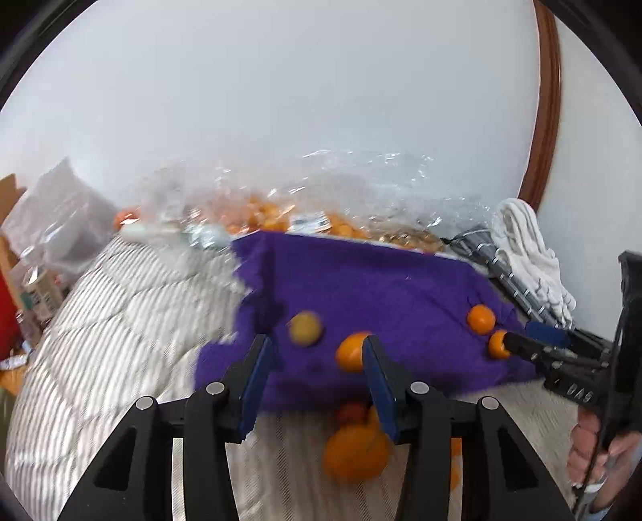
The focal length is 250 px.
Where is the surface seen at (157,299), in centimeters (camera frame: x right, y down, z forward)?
(-16.8, 2.2, 21.9)

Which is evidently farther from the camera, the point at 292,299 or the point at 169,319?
the point at 292,299

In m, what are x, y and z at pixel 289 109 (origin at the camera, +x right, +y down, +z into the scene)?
(-0.048, -0.291, 0.350)

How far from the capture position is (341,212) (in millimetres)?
383

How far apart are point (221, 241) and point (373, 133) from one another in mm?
335

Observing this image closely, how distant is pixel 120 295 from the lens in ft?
0.682

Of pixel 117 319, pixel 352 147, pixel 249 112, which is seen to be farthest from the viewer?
pixel 352 147

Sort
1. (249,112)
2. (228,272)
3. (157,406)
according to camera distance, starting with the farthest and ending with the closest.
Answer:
(249,112) > (228,272) > (157,406)

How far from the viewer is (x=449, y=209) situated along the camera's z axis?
38.4 centimetres

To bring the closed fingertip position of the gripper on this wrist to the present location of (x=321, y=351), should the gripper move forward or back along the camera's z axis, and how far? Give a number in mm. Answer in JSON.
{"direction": "forward", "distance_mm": 73}

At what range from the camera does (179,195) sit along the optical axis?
0.974ft

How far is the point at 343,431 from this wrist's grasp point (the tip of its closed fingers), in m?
0.063

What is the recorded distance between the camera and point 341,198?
0.387 m

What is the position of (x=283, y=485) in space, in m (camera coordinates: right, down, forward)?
(-0.021, 0.129, 0.112)

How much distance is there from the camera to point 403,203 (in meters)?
0.398

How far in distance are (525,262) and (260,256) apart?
1.463ft

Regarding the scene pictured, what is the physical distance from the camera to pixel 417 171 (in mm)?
377

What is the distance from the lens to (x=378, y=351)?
100mm

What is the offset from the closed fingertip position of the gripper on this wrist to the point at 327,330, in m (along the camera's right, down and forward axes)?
(0.010, 0.014, 0.096)

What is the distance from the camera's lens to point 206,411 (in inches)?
2.45

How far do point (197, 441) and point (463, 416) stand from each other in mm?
79

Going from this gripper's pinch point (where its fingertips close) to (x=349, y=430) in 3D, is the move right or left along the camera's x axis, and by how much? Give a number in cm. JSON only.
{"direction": "right", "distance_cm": 2.0}

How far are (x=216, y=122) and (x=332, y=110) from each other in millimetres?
204

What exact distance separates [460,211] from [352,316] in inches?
12.20

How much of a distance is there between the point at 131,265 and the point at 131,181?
9.51 inches

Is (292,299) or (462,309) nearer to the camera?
(292,299)

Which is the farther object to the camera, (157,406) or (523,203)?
(523,203)
